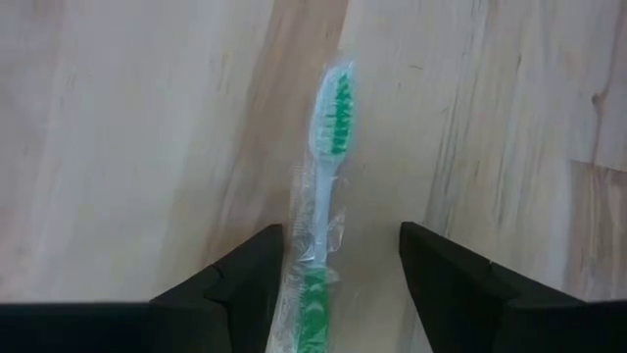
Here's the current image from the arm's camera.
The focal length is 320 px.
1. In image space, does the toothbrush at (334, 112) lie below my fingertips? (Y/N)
N.
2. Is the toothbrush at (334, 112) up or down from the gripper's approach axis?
Shift up.
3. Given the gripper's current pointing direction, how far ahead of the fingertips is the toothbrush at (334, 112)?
Looks like 0.5cm.
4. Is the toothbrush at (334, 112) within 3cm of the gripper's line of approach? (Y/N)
N
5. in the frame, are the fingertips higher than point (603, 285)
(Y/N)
Y.
